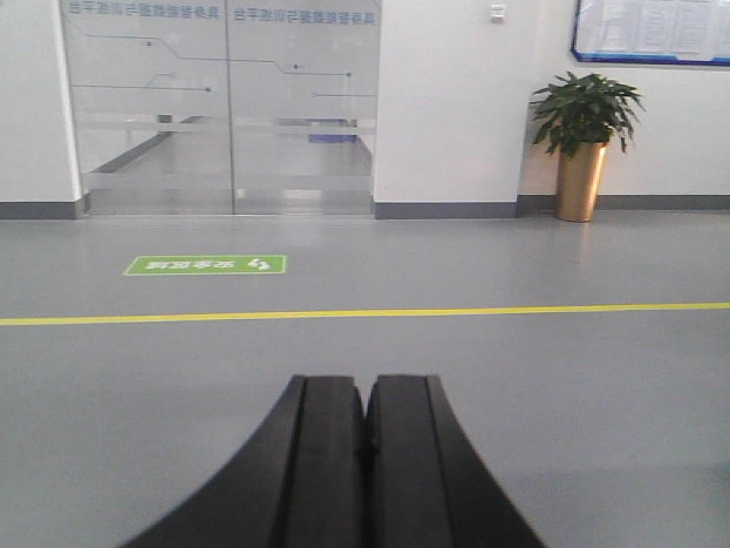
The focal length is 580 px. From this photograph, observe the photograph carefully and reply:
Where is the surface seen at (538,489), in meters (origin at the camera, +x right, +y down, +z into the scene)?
(0.421, 0.523, 1.444)

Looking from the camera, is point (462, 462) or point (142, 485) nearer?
point (462, 462)

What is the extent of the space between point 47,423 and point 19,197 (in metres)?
2.276

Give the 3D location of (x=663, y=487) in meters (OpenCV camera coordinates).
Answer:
(0.735, 0.524, 1.465)

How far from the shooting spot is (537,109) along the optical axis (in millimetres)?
3595

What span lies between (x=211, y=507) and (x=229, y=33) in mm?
3555

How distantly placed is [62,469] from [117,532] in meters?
0.281

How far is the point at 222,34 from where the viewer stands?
128.67 inches

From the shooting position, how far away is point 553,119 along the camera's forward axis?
355.2 cm

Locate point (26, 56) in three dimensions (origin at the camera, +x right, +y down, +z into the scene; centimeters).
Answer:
(-187.0, -119.9, 314.1)

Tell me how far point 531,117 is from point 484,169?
1.450 feet

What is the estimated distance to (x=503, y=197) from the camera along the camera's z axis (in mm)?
3705

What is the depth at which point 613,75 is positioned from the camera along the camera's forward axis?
12.298 ft

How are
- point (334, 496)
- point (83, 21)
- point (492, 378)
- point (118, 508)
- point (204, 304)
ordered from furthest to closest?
1. point (83, 21)
2. point (204, 304)
3. point (492, 378)
4. point (118, 508)
5. point (334, 496)

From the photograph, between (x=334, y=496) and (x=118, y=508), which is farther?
(x=118, y=508)

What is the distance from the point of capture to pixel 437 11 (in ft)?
10.803

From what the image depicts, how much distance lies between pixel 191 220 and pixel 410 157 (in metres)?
1.398

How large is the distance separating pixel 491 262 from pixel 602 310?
2.124ft

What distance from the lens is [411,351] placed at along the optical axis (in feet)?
6.743

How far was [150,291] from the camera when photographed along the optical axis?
2.479 m

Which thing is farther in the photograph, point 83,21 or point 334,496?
point 83,21

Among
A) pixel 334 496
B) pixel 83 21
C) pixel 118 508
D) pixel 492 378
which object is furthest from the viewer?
pixel 83 21

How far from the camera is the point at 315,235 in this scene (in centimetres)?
328.3
